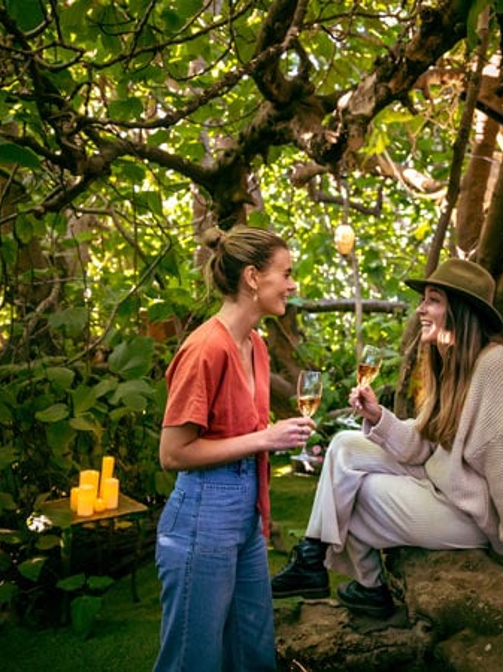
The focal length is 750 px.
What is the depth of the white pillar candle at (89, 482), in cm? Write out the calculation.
Edge pixels: (97, 470), (97, 496)
True size ≈ 12.7 cm
Size in the image = 496 − 470 = 26 px
Distance = focal length × true size ÷ size in the image = 750 × 12.7 ÷ 26 = 366.3 cm
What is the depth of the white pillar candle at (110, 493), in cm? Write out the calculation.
Edge pixels: (109, 477), (109, 509)
True size ≈ 15.8 cm
Size in the image = 509 − 477 = 32 px
Distance = focal length × true size ÷ size in the image = 750 × 15.8 ÷ 32 = 370.3 cm
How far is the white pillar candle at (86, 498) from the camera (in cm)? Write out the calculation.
Edge pixels: (88, 484), (85, 516)
True size ≈ 15.4 cm
Size in the image = √((88 − 85)² + (516 − 484)²) = 32 px
Distance = focal length × true size ÷ size in the image = 750 × 15.4 ÷ 32 = 360.9 cm
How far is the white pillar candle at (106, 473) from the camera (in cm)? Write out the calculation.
Edge pixels: (103, 456), (101, 487)
True size ≈ 15.4 cm
Size in the image = √((103 − 101)² + (487 − 456)²) = 31 px
Distance = focal length × true size ÷ size in the image = 750 × 15.4 ÷ 31 = 372.6 cm
